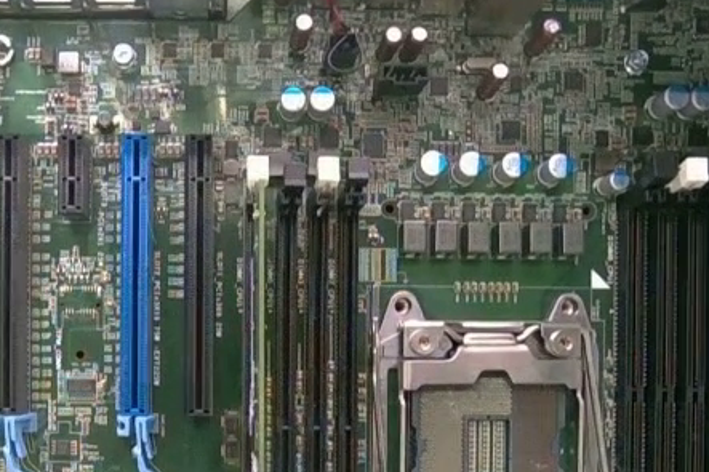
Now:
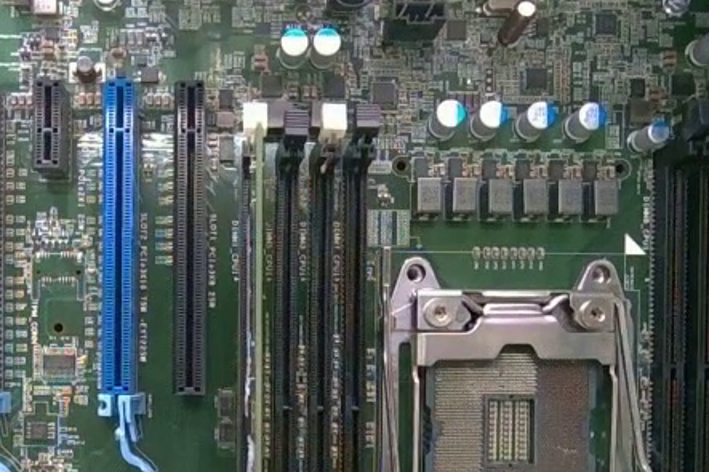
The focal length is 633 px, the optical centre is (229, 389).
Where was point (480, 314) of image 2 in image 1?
[461, 343]
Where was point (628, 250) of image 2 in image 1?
[594, 284]
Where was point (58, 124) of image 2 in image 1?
[81, 173]
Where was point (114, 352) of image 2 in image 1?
[131, 377]
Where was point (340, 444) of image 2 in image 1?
[334, 459]
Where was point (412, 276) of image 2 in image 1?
[399, 308]
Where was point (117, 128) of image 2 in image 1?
[134, 177]
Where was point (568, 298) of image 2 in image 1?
[540, 328]
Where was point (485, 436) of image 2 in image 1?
[465, 452]
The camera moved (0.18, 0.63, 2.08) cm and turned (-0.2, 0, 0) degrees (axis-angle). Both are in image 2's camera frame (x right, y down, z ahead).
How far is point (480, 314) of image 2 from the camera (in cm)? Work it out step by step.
Match in image 1: (461, 343)
Lens distortion: small
Corrected for the turn = (461, 343) rotated by (0.2, 0, 0) degrees = (461, 341)
Shift in y = 341 - 314 = 27 px
Pixels from centre = 341 - 389 = -48 px
Depth = (focal length · move down - pixels from centre · move ahead) / shift = (633 · 0.63 - (-48) · 2.08) / 27 = (398.79 - (-99.84)) / 27 = 498.63 / 27 = 18.5 cm
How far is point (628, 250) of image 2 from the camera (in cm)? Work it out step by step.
Match in image 1: (594, 284)
Lens distortion: small
Corrected for the turn = (594, 284) rotated by (0.2, 0, 0) degrees = (594, 282)
Shift in x = 594 - 628 = -34 px
Pixels from centre = 594 - 229 = 365 px
Depth = (focal length · move right - pixels from centre · move ahead) / shift = (633 · 0.18 - 365 · 2.08) / (-34) = (113.94 - 759.2) / (-34) = -645.26 / (-34) = 19.0 cm
